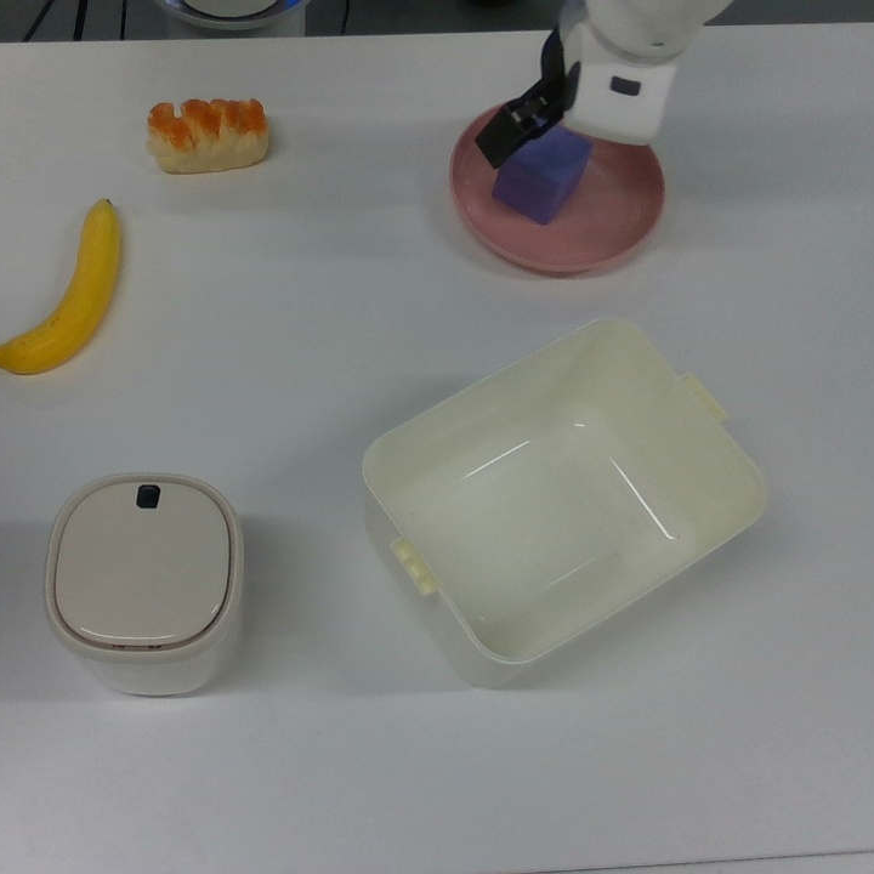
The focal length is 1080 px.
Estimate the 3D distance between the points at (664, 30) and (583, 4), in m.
0.062
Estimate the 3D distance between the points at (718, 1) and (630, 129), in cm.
10.4
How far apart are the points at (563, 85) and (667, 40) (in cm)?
10.6
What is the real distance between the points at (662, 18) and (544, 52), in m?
0.144
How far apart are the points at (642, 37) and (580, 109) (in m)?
0.060
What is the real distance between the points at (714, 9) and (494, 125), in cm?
21.3
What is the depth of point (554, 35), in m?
0.812
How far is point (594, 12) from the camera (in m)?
0.732
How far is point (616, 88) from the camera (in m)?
0.750
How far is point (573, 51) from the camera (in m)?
0.758
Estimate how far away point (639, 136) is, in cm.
76.0
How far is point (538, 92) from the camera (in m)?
0.847
